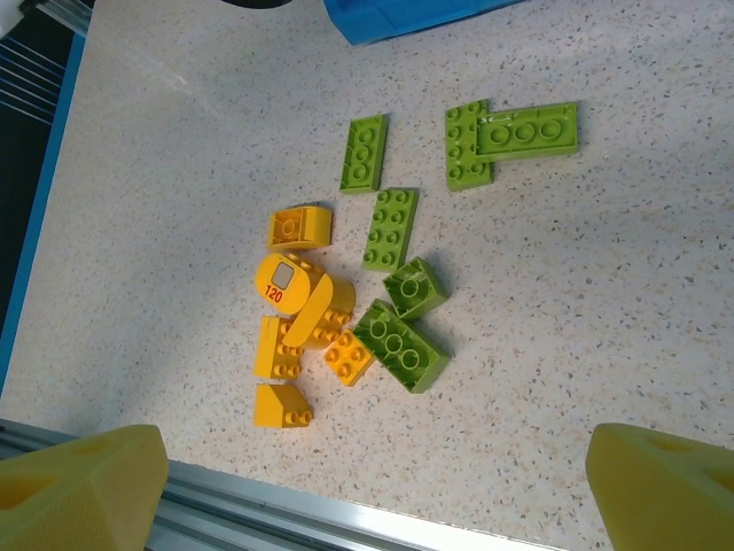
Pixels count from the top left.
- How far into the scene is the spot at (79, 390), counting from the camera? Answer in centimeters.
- 53.0 cm.
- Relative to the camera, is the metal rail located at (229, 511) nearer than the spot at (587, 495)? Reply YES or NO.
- NO.
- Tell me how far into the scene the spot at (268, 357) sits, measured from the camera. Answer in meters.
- 0.345 m.
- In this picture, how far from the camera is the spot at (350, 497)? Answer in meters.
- 0.318 m.
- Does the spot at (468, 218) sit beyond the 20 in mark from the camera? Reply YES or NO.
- NO.
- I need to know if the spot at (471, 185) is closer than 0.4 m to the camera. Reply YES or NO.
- YES.
